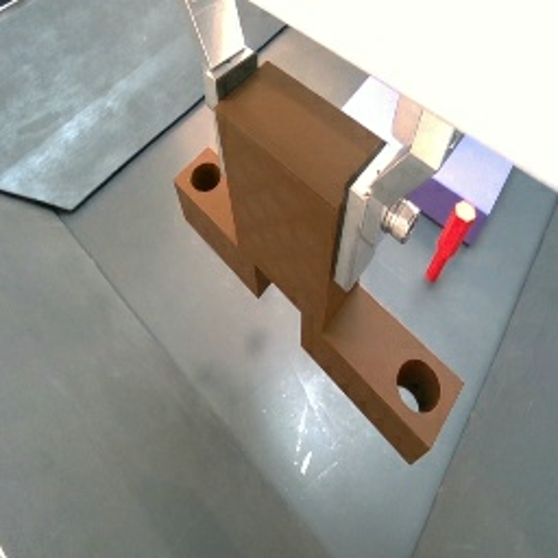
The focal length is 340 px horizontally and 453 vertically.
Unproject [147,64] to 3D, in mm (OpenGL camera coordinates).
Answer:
(-206, 264, -553)

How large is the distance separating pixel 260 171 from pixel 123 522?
229mm

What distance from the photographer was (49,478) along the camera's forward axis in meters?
0.240

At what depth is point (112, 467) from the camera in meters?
0.272

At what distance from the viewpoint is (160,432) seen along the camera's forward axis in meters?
0.320

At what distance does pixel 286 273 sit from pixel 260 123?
0.171ft

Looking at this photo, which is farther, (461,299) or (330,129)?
(461,299)

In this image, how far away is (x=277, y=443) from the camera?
14.57 inches

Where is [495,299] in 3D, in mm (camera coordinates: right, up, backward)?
(289, -20, -437)

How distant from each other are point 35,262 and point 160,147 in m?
0.240

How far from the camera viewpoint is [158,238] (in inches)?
19.08

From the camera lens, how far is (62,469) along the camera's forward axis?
0.818 feet

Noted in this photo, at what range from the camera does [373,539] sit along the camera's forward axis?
13.08 inches

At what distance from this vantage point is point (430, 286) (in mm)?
447

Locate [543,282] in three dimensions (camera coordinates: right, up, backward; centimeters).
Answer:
(33.7, -0.3, -41.9)

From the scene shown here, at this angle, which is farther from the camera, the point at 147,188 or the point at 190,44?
the point at 190,44

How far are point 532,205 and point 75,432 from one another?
61.5 centimetres

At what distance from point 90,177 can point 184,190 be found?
1.288 ft

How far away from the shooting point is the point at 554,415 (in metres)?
0.347

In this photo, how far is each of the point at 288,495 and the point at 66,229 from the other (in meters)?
0.400

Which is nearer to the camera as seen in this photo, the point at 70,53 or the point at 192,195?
the point at 192,195

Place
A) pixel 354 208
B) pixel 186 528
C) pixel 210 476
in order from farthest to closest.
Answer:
pixel 210 476 > pixel 186 528 > pixel 354 208

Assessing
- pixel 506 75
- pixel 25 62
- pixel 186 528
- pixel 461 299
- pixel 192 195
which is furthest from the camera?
pixel 25 62
